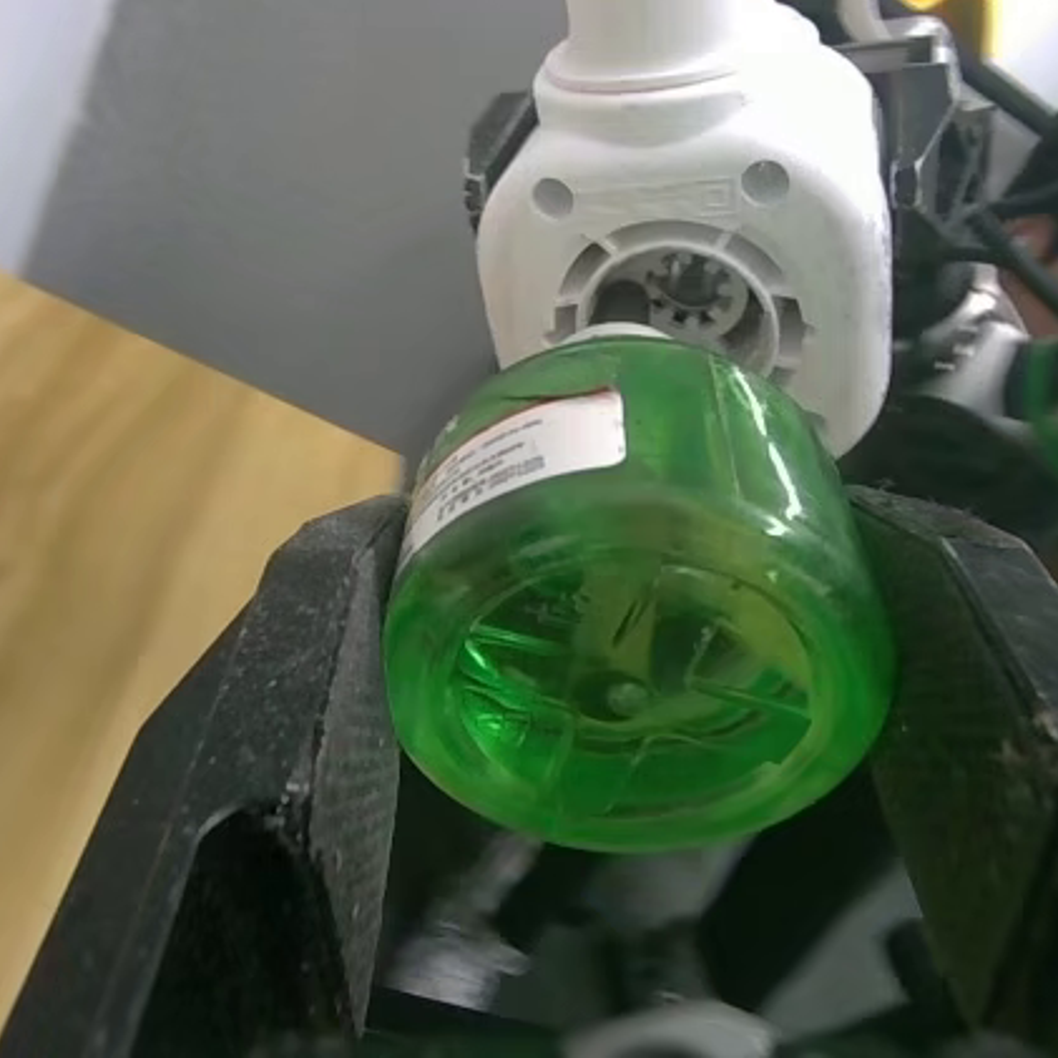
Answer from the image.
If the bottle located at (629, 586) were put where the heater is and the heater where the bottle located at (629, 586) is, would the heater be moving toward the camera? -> Yes.
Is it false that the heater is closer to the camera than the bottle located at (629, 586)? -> Yes.
